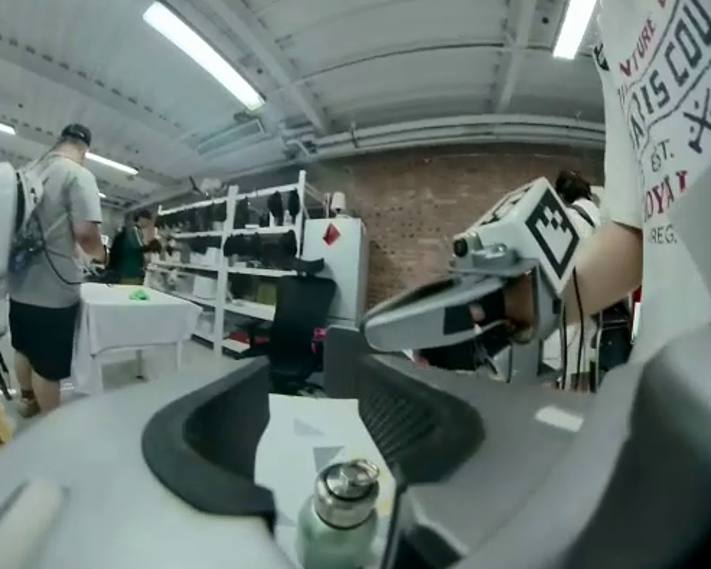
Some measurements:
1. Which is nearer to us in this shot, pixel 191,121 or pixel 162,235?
pixel 191,121
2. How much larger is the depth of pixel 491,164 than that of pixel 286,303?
0.31 metres
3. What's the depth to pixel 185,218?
2.36 metres
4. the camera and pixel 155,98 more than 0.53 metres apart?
yes
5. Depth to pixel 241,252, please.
2.10 metres
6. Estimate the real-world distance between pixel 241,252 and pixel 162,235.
1.98 metres
